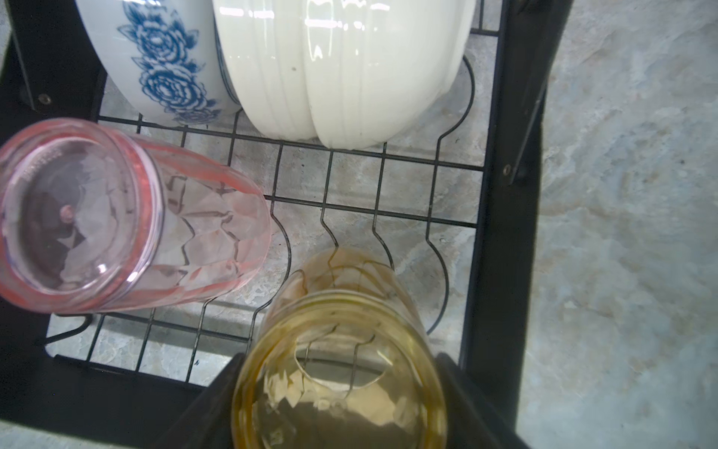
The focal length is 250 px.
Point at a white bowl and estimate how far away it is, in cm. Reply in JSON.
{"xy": [372, 53], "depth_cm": 9.5}
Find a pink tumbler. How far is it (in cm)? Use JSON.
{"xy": [135, 225], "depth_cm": 8.4}
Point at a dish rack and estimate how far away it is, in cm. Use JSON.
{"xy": [83, 398], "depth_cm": 14.1}
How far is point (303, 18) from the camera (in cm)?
9.0
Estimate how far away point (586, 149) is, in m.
0.187
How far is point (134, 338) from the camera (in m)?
0.192
